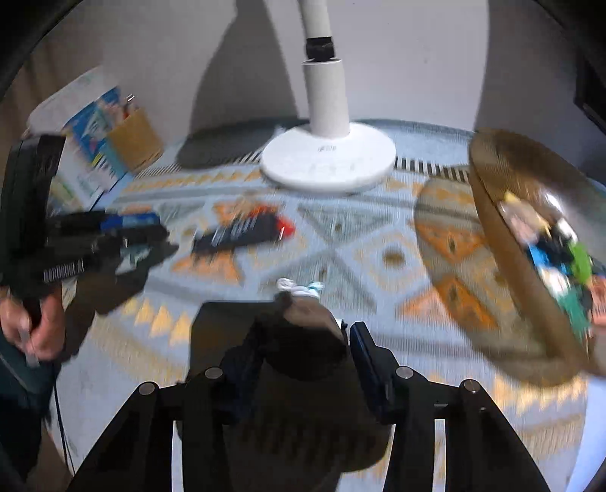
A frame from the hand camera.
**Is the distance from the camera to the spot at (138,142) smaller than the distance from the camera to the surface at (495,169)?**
no

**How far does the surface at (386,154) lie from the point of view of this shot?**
0.220 metres

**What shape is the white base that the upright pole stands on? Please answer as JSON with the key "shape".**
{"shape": "round"}

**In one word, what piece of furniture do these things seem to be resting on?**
Table

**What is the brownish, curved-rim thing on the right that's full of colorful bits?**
A bowl or basket

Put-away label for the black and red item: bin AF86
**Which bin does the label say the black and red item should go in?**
The label says it should go in bin AF86.

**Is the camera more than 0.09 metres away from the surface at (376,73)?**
yes

